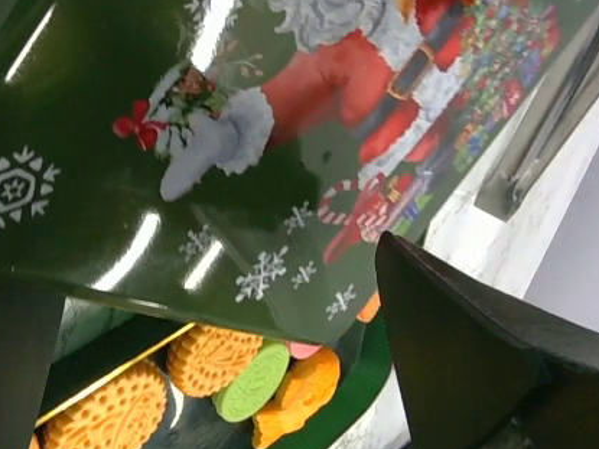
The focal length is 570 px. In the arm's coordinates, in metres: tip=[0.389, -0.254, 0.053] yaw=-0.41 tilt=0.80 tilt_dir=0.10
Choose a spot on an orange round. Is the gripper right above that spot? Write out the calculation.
Orange round: pixel (95, 435)
Where the gripper would land: (218, 252)
Offset right in the image ≈ -0.029 m
Offset up in the image ≈ -0.080 m
Image right, in the arm's axes = (cos(yaw), sin(yaw)) = (cos(-0.41), sin(-0.41)) = (0.917, -0.399)
Image up, in the arm's axes = (-sin(yaw), cos(yaw)) = (0.399, 0.917)
Move = offset right × image right + offset up × image up = -0.029 × (0.917, -0.399) + (-0.080) × (0.399, 0.917) = (-0.059, -0.062) m
Target = tip + move = (0.389, -0.254) + (-0.059, -0.062) = (0.330, -0.316) m
Length of the move = √((-0.059)² + (-0.062)²) = 0.086 m
Lined up (within 0.02 m)? 0.086 ≥ 0.02, so no
